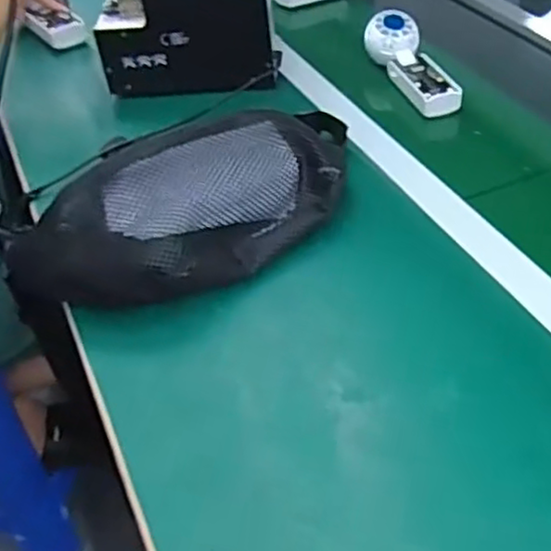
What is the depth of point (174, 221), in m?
0.531
